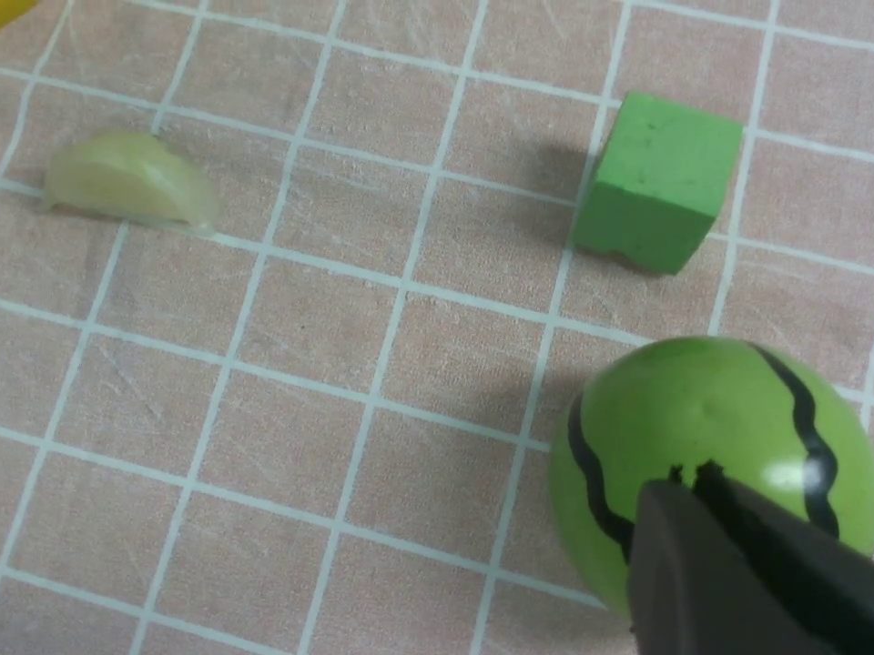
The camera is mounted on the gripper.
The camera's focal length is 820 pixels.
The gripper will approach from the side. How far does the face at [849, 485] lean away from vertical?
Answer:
59°
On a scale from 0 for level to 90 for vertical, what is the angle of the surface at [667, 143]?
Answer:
10°
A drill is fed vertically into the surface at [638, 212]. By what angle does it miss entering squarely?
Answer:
82°
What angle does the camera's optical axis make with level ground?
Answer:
75°
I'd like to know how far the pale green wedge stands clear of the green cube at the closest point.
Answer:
115 millimeters
